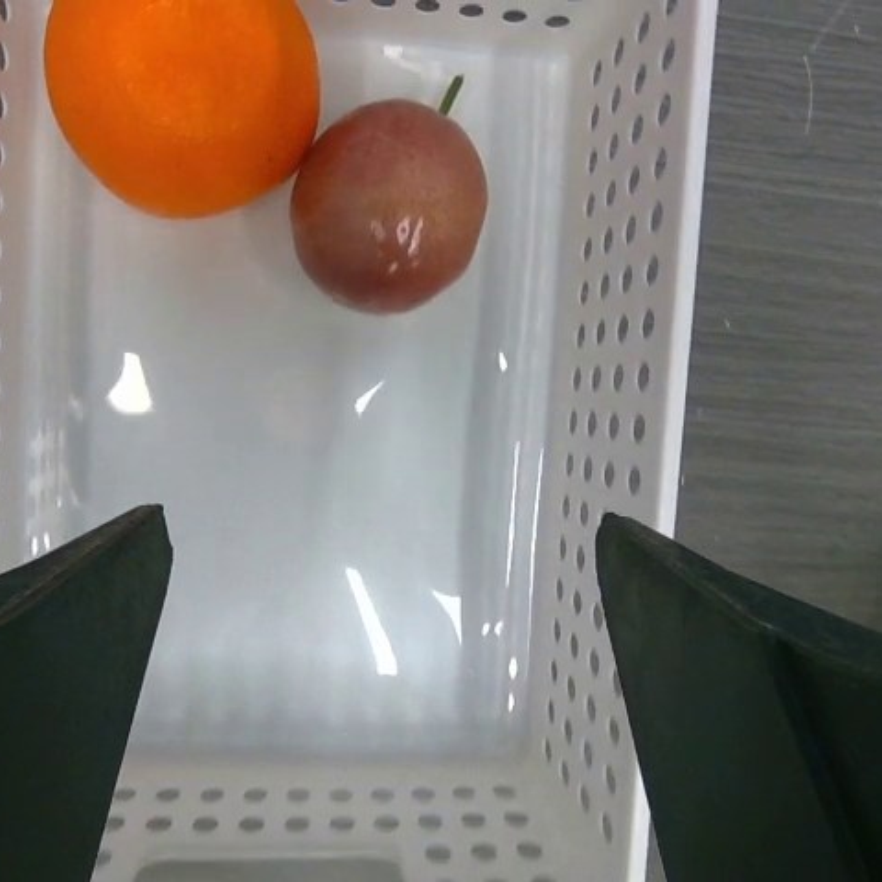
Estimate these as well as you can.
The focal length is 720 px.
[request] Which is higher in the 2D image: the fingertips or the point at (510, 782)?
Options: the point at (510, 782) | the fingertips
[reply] the fingertips
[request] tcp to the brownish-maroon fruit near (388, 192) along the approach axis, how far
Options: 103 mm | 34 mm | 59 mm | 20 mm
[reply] 103 mm
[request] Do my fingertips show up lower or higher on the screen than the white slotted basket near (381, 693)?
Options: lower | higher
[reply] higher
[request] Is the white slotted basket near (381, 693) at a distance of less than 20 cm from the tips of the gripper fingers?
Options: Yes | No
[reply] Yes
